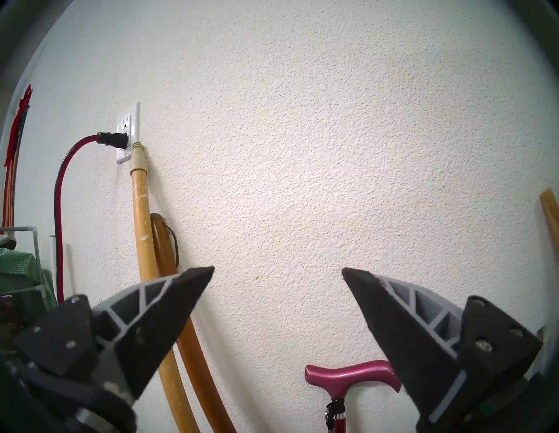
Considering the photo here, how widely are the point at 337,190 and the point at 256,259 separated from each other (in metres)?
0.143

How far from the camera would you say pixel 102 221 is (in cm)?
41.1

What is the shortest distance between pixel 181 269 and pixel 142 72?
1.353ft

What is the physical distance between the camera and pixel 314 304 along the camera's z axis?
0.267m

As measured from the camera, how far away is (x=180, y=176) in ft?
1.109

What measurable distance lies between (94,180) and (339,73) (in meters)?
0.536

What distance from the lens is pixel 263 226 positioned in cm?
29.1

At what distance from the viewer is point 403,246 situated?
237 mm

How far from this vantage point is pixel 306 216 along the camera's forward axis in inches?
10.74

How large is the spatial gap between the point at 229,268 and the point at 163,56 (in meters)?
0.428

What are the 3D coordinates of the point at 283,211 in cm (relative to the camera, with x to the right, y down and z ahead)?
(0.8, -0.5, 28.3)

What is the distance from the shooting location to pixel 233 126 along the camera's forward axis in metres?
0.310

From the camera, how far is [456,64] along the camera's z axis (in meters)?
0.214

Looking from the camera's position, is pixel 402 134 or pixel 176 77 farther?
pixel 176 77

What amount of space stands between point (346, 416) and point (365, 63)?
1.586ft

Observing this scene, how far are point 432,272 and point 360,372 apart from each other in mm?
146

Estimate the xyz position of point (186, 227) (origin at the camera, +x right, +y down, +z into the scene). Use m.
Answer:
(-0.145, 0.019, 0.331)

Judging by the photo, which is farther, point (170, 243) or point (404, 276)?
point (170, 243)

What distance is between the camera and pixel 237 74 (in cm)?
31.0

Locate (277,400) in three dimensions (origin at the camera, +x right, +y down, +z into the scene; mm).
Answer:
(0, 275, 278)

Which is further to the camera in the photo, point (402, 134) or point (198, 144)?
point (198, 144)
